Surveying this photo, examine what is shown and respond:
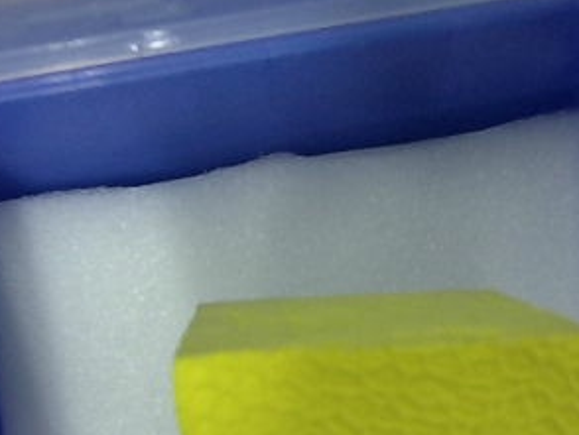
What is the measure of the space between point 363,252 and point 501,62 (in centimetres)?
6.2

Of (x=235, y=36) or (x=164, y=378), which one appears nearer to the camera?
(x=235, y=36)

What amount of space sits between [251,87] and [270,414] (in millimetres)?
110

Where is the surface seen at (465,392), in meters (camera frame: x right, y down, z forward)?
(0.024, 0.024, 0.123)

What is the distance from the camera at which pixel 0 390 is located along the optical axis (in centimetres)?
24.4

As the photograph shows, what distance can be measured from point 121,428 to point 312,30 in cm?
11.7

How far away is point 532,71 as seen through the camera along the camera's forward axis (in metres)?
0.23

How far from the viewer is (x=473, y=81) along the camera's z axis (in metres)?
0.23

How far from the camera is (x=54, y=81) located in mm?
206

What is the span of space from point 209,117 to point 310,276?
0.170 ft

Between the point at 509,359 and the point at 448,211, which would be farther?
the point at 448,211

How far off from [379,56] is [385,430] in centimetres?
11.2

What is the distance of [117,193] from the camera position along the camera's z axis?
0.24 metres

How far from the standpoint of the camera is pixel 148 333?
24.5 centimetres

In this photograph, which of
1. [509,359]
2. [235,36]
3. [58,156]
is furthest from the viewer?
[58,156]

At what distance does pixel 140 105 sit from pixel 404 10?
66 mm

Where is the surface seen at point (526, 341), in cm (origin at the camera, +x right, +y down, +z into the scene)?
(3.2, 1.7, 12.3)

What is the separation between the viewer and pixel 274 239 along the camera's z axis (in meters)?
0.24

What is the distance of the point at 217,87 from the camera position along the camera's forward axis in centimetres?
21.5

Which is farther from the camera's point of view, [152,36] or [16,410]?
[16,410]

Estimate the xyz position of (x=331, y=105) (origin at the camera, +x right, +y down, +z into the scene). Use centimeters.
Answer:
(1.1, -2.8, 23.0)

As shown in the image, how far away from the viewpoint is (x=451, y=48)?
216 mm

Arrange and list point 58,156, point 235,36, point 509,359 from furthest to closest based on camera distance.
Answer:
point 58,156
point 235,36
point 509,359
